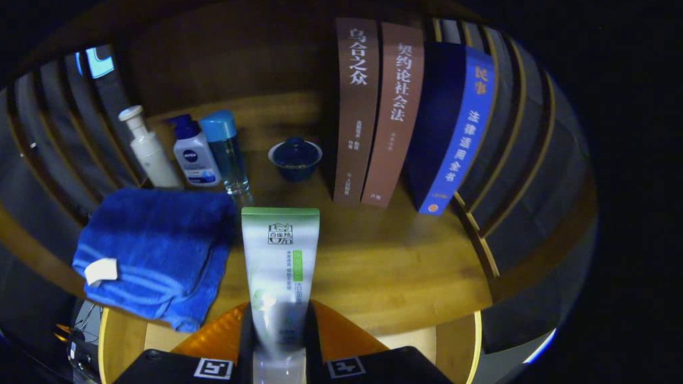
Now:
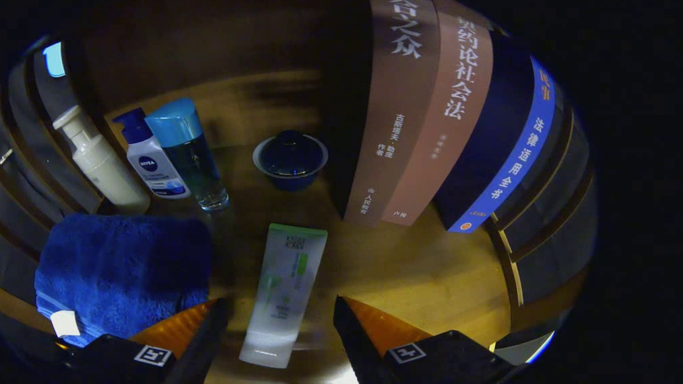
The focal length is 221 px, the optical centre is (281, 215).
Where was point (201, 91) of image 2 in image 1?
[230, 106]
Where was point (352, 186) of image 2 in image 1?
[336, 172]
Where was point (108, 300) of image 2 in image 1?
[154, 244]
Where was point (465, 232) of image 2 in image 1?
[434, 213]
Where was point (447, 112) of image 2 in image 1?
[392, 117]
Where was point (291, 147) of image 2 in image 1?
[294, 148]
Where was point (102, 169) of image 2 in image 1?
[154, 156]
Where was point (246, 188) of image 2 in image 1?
[262, 180]
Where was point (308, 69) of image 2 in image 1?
[310, 91]
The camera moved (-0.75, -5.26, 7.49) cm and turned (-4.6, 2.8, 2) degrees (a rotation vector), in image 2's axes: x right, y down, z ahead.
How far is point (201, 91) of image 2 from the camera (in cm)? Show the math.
In image 1: (230, 106)
Lens distortion: too large to triangulate
Depth by eye: about 22.6 cm
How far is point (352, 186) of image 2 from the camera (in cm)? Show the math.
In image 1: (336, 172)
Lens distortion: too large to triangulate
Depth by eye: about 16.9 cm
